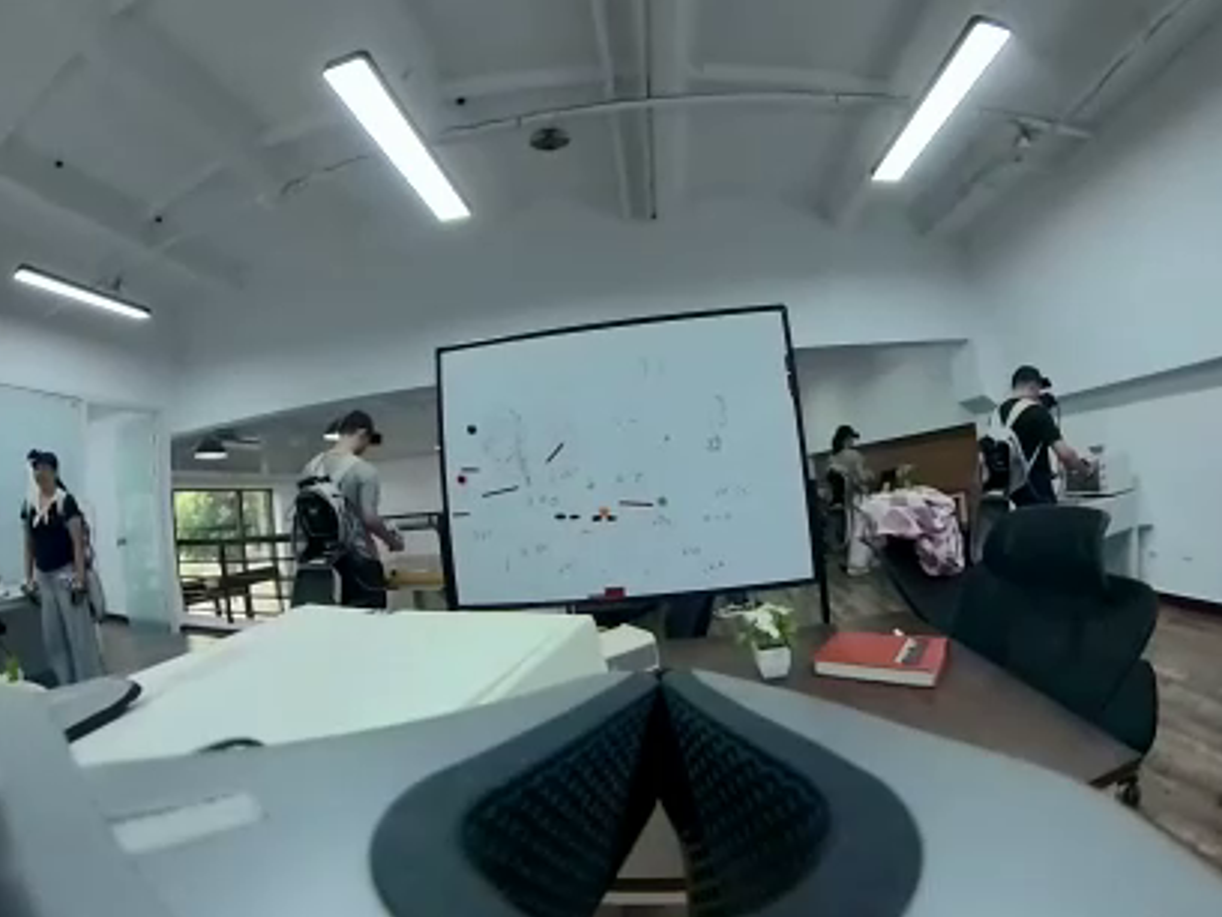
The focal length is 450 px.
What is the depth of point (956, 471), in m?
4.192
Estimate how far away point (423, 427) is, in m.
4.399
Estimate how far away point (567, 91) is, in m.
2.402
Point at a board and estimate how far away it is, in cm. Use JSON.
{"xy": [621, 457], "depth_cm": 144.3}
